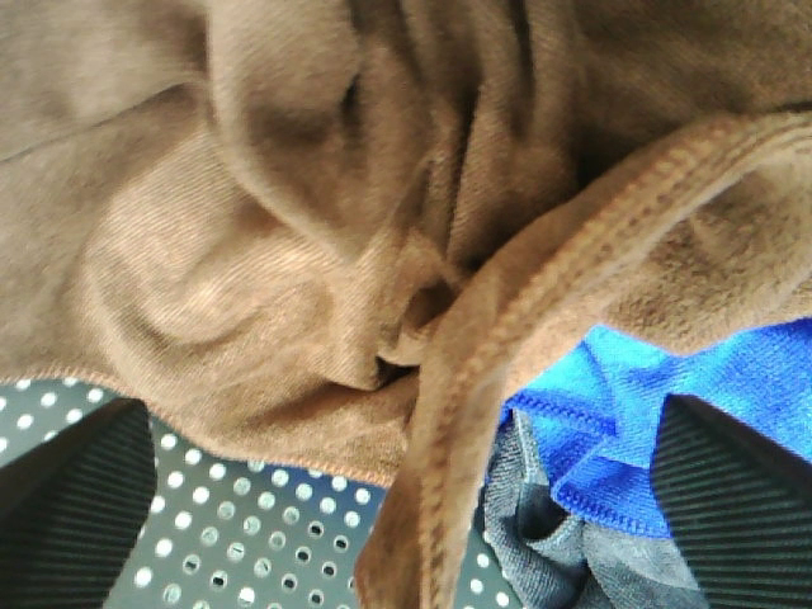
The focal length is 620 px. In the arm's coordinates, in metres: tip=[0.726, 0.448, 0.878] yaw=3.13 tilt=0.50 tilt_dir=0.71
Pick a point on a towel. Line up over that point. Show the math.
Towel: at (255, 254)
Where the gripper would land: (403, 441)
Gap right in the image ≈ -0.059 m
Gap up in the image ≈ -0.001 m
Image right, in the arm's axes = (cos(yaw), sin(yaw)) = (cos(3.13), sin(3.13)) = (-1.000, 0.012)
Image up, in the arm's axes = (-sin(yaw), cos(yaw)) = (-0.012, -1.000)
Move = gap right × image right + gap up × image up = -0.059 × (-1.000, 0.012) + (-0.001) × (-0.012, -1.000) = (0.059, 0.000) m
New position = tip + move = (0.726, 0.448) + (0.059, 0.000) = (0.785, 0.448) m
Distance to move = √(0.059² + 0.000²) = 0.059 m
Lined up to begin with (within 0.02 m)? 0.059 ≥ 0.02, so no
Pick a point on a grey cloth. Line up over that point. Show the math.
Grey cloth: at (546, 558)
Where the gripper would land: (403, 441)
Gap right in the image ≈ 0.036 m
Gap up in the image ≈ -0.127 m
Image right, in the arm's axes = (cos(yaw), sin(yaw)) = (cos(3.13), sin(3.13)) = (-1.000, 0.012)
Image up, in the arm's axes = (-sin(yaw), cos(yaw)) = (-0.012, -1.000)
Move = gap right × image right + gap up × image up = 0.036 × (-1.000, 0.012) + (-0.127) × (-0.012, -1.000) = (-0.034, 0.127) m
New position = tip + move = (0.726, 0.448) + (-0.034, 0.127) = (0.692, 0.575) m
Distance to move = √((-0.034)² + 0.127²) = 0.131 m
Lined up to begin with (within 0.02 m)? 0.131 ≥ 0.02, so no
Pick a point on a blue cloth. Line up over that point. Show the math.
Blue cloth: at (622, 420)
Where the gripper would land: (403, 441)
Gap right in the image ≈ 0.046 m
Gap up in the image ≈ -0.054 m (as if seen from straight overhead; perspective puts the point's pixel above the landing spot)
Image right, in the arm's axes = (cos(yaw), sin(yaw)) = (cos(3.13), sin(3.13)) = (-1.000, 0.012)
Image up, in the arm's axes = (-sin(yaw), cos(yaw)) = (-0.012, -1.000)
Move = gap right × image right + gap up × image up = 0.046 × (-1.000, 0.012) + (-0.054) × (-0.012, -1.000) = (-0.045, 0.055) m
New position = tip + move = (0.726, 0.448) + (-0.045, 0.055) = (0.681, 0.503) m
Distance to move = √((-0.045)² + 0.055²) = 0.071 m
Lined up to begin with (within 0.02 m)? 0.071 ≥ 0.02, so no
